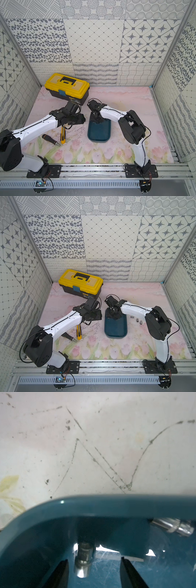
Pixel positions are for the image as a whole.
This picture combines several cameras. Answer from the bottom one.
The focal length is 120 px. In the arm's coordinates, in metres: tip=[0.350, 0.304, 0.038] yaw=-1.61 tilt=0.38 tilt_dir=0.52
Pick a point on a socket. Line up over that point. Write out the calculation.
Socket: pixel (83, 560)
Spot straight below the gripper: (97, 554)
Offset right in the image ≈ -0.012 m
Offset up in the image ≈ -0.005 m
Image right, in the arm's axes = (cos(yaw), sin(yaw)) = (cos(-1.61), sin(-1.61)) = (-0.039, -0.999)
Image up, in the arm's axes = (-sin(yaw), cos(yaw)) = (0.999, -0.039)
Move = offset right × image right + offset up × image up = -0.012 × (-0.039, -0.999) + (-0.005) × (0.999, -0.039) = (-0.005, 0.012) m
Goal = tip + move = (0.350, 0.304) + (-0.005, 0.012) = (0.345, 0.316) m
Distance to move = √((-0.005)² + 0.012²) = 0.013 m
Lined up to begin with (within 0.02 m)? 0.013 < 0.02, so yes
